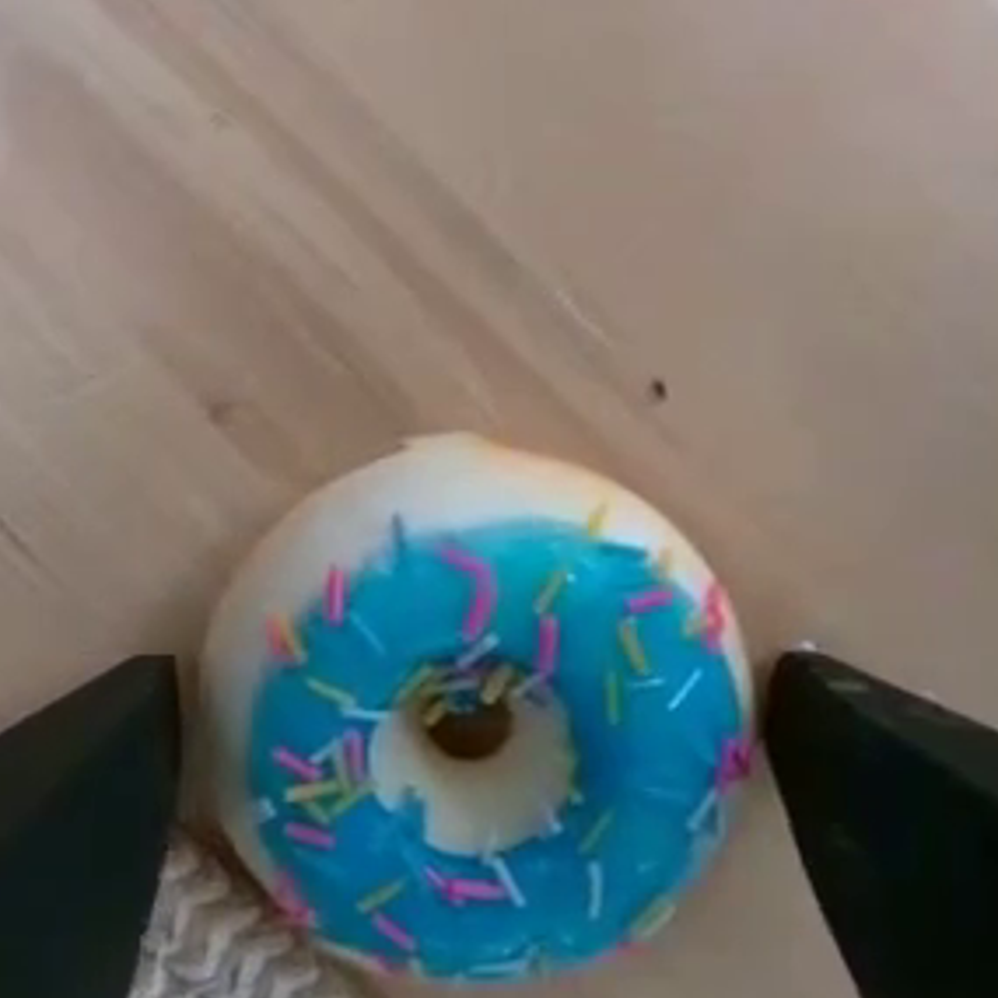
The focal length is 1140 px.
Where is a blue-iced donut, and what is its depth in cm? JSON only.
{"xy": [477, 751], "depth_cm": 10.2}
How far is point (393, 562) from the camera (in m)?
0.093
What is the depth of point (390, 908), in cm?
9.7
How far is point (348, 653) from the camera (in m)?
0.094
